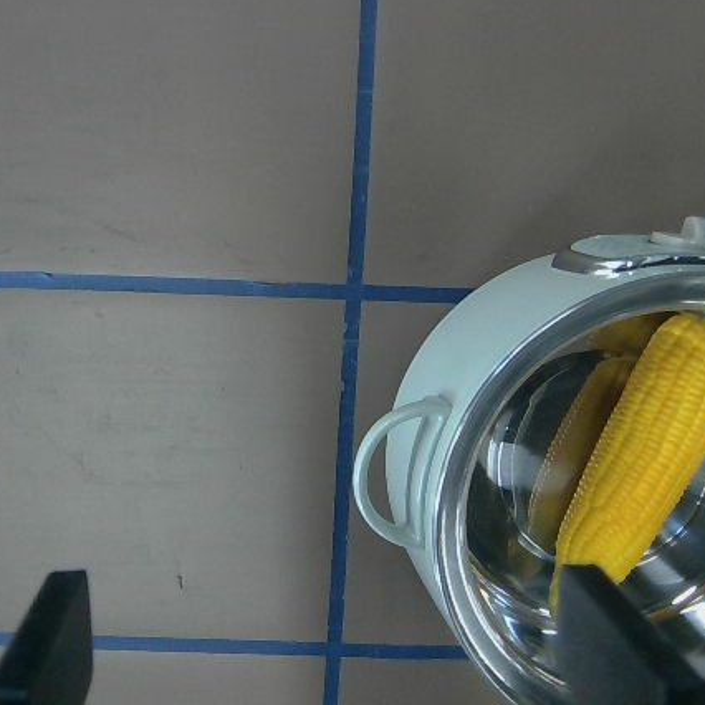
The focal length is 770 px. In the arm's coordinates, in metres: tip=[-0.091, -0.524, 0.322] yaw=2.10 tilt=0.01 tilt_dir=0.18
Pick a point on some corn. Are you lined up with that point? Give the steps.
Corn: at (689, 378)
Going straight down, the gripper lands at: (280, 341)
Error right in the picture ≈ 0.205 m
Error up in the picture ≈ -0.005 m
Picture right, in the arm's axes = (cos(yaw), sin(yaw)) = (cos(2.10), sin(2.10)) = (-0.505, 0.863)
Picture up, in the arm's axes = (-sin(yaw), cos(yaw)) = (-0.863, -0.505)
Move = error right × picture right + error up × picture up = 0.205 × (-0.505, 0.863) + (-0.005) × (-0.863, -0.505) = (-0.099, 0.179) m
New position = tip + move = (-0.091, -0.524) + (-0.099, 0.179) = (-0.190, -0.345) m
Distance to move = √((-0.099)² + 0.179²) = 0.205 m
Lined up (within 0.02 m)? 0.205 ≥ 0.02, so no
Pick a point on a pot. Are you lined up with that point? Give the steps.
Pot: at (490, 386)
Going straight down, the gripper lands at: (280, 341)
Error right in the picture ≈ 0.091 m
Error up in the picture ≈ 0.001 m
Picture right, in the arm's axes = (cos(yaw), sin(yaw)) = (cos(2.10), sin(2.10)) = (-0.505, 0.863)
Picture up, in the arm's axes = (-sin(yaw), cos(yaw)) = (-0.863, -0.505)
Move = error right × picture right + error up × picture up = 0.091 × (-0.505, 0.863) + 0.001 × (-0.863, -0.505) = (-0.047, 0.078) m
New position = tip + move = (-0.091, -0.524) + (-0.047, 0.078) = (-0.138, -0.446) m
Distance to move = √((-0.047)² + 0.078²) = 0.091 m
Lined up (within 0.02 m)? 0.091 ≥ 0.02, so no
